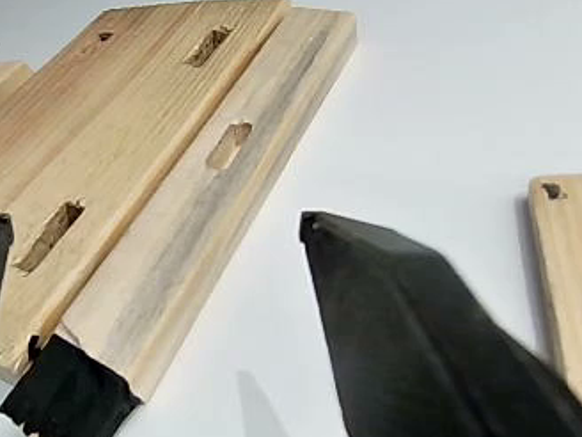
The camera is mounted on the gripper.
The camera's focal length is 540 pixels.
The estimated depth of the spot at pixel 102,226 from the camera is 188 mm.
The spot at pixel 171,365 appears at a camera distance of 172 mm.
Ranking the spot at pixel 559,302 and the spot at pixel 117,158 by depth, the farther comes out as the spot at pixel 117,158.
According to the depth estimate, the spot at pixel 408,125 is 233 mm from the camera.
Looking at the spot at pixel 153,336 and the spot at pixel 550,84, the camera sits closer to the spot at pixel 153,336.
